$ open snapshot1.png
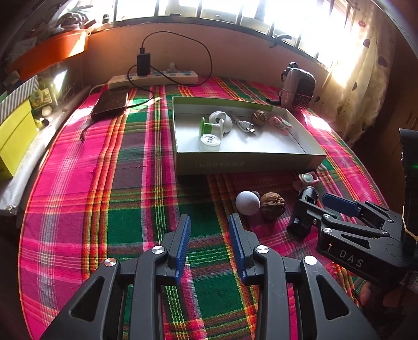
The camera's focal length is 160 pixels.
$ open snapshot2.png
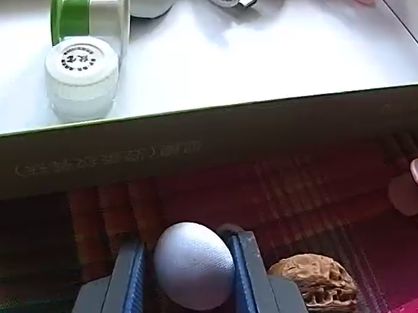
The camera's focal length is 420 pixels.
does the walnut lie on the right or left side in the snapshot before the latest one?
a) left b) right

b) right

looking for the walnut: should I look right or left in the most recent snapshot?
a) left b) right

b) right

